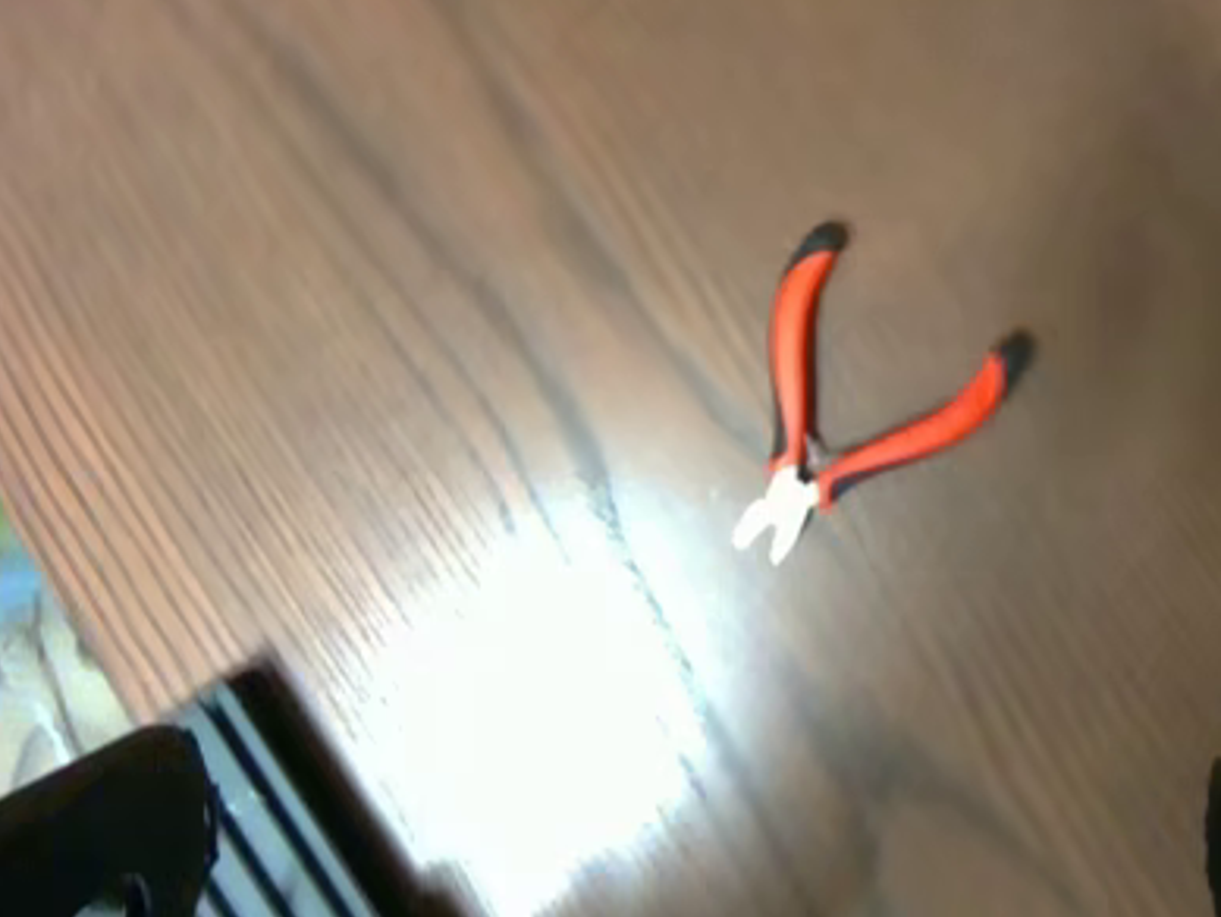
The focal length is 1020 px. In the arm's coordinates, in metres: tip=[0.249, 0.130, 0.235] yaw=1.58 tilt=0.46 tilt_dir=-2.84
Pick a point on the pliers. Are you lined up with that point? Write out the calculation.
Pliers: pixel (814, 475)
Spot straight below the gripper: (812, 520)
Offset right in the picture ≈ 0.000 m
Offset up in the picture ≈ 0.015 m
Picture right, in the arm's axes = (cos(yaw), sin(yaw)) = (cos(1.58), sin(1.58)) = (-0.009, 1.000)
Picture up, in the arm's axes = (-sin(yaw), cos(yaw)) = (-1.000, -0.009)
Move = offset right × picture right + offset up × picture up = 0.000 × (-0.009, 1.000) + 0.015 × (-1.000, -0.009) = (-0.015, 0.000) m
Target = tip + move = (0.249, 0.130) + (-0.015, 0.000) = (0.234, 0.130) m
Length of the move = √((-0.015)² + 0.000²) = 0.015 m
Lined up (within 0.02 m)? 0.015 < 0.02, so yes
